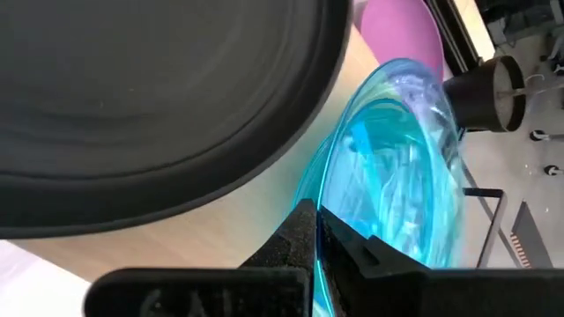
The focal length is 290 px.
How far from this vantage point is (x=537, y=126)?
2.807 m

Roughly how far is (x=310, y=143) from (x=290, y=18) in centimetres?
6.4

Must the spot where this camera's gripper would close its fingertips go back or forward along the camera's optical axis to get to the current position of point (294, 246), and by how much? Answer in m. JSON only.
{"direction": "back", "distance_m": 0.041}

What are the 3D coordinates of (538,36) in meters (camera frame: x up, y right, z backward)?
(1.247, 2.550, -2.840)

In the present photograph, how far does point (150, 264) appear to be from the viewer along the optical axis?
4.56 inches

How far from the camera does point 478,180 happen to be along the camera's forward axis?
221.5cm

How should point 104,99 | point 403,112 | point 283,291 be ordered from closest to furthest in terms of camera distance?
1. point 283,291
2. point 104,99
3. point 403,112

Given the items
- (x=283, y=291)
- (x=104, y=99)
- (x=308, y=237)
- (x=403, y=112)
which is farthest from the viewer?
(x=403, y=112)

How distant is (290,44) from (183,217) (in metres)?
0.087

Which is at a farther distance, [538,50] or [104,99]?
[538,50]

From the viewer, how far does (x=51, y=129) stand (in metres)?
0.087

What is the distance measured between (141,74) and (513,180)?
3.236 m

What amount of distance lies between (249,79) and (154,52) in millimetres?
37

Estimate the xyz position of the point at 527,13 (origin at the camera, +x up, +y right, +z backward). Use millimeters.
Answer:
(1085, 1797, -2089)

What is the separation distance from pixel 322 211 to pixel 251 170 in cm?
3.0

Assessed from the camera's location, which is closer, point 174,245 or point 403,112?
point 174,245

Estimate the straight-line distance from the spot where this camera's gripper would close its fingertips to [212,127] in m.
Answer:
0.049

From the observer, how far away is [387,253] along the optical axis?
0.064 metres

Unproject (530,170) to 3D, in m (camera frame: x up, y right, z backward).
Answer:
(-0.091, 2.403, -2.744)

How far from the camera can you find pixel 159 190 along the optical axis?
0.311ft

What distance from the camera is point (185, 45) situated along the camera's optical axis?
108mm

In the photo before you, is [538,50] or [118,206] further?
[538,50]

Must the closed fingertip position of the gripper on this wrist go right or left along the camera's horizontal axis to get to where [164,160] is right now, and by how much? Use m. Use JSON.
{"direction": "left", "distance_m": 0.053}

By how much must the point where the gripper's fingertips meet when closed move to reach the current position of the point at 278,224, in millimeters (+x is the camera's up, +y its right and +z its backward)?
(-14, -13, -37)

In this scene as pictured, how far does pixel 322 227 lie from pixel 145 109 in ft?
0.241

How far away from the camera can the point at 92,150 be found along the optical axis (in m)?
0.092

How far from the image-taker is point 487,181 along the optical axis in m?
2.285
